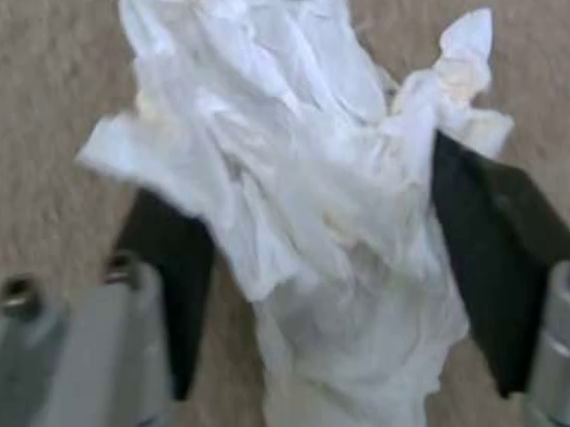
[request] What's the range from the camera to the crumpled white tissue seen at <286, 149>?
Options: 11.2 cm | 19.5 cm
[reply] 11.2 cm
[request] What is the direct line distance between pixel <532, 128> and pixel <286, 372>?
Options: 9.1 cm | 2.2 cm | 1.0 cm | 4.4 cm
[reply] 9.1 cm
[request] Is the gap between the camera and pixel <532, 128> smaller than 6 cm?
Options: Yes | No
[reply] No
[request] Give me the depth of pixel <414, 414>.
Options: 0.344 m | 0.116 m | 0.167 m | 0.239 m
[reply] 0.116 m
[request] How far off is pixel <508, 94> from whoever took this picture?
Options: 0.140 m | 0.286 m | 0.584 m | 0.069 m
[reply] 0.140 m
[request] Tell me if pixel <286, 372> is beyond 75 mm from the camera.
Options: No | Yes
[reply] Yes
